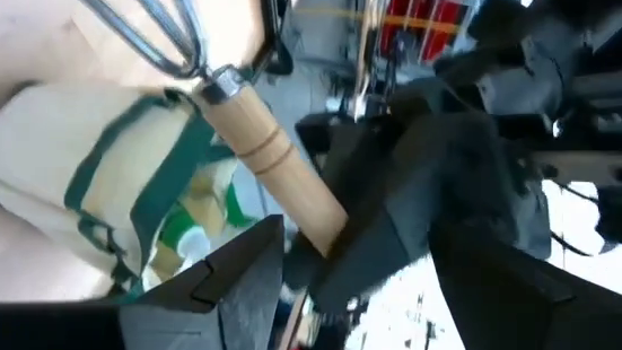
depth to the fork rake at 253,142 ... 0.104 m.
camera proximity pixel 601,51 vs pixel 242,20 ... Pixel 601,51.
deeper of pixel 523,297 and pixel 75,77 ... Pixel 75,77.
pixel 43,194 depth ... 0.214 m.
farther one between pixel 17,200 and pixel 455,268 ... Pixel 17,200.
